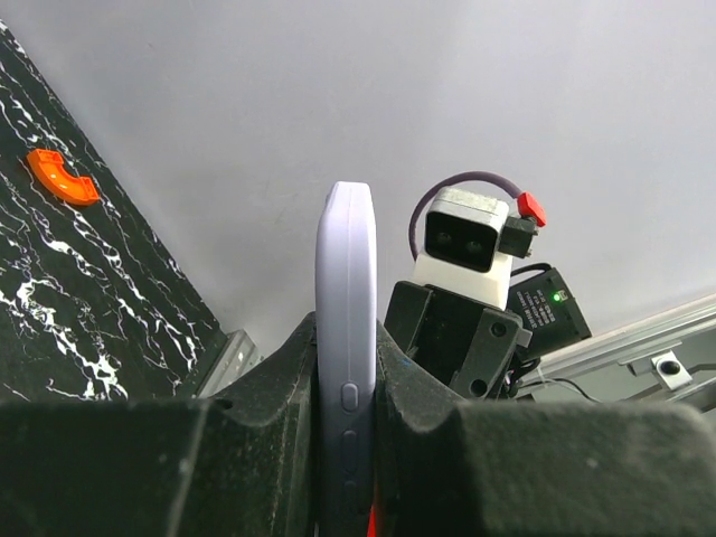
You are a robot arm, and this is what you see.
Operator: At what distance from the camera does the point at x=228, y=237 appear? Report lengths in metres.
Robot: The camera sees the point at x=228, y=237 at a depth of 0.710 m.
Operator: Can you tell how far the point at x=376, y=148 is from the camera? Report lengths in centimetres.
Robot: The camera is separated from the point at x=376, y=148 by 62.5 cm.
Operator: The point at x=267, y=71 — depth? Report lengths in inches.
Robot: The point at x=267, y=71 has a depth from the camera of 23.4 in.
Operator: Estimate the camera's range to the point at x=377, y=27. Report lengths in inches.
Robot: Along the camera's viewing axis, the point at x=377, y=27 is 21.9 in out.
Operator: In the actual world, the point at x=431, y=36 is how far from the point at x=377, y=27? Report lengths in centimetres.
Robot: The point at x=431, y=36 and the point at x=377, y=27 are 6.9 cm apart.
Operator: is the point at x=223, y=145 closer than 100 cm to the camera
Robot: yes
